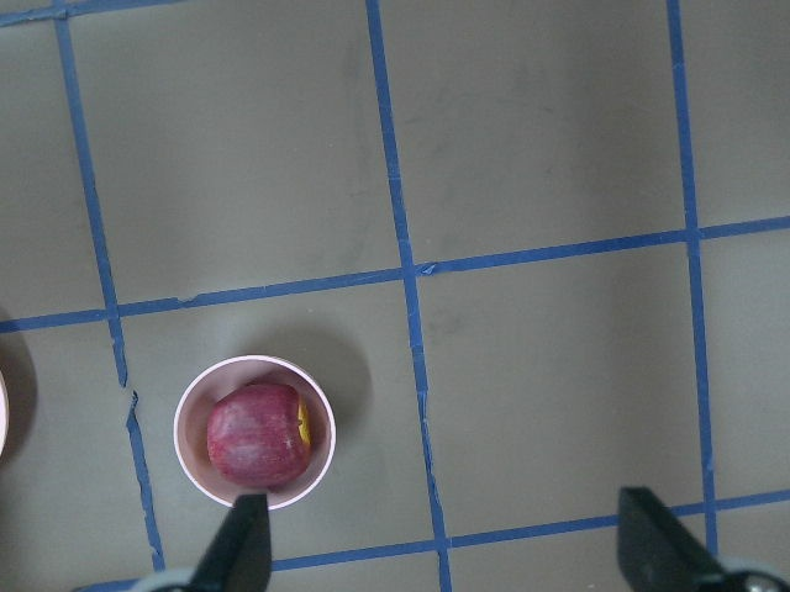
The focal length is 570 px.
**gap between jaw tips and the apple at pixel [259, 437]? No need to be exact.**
11 inches

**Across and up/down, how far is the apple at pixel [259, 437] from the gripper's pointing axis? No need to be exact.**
5 inches left, then 3 inches down

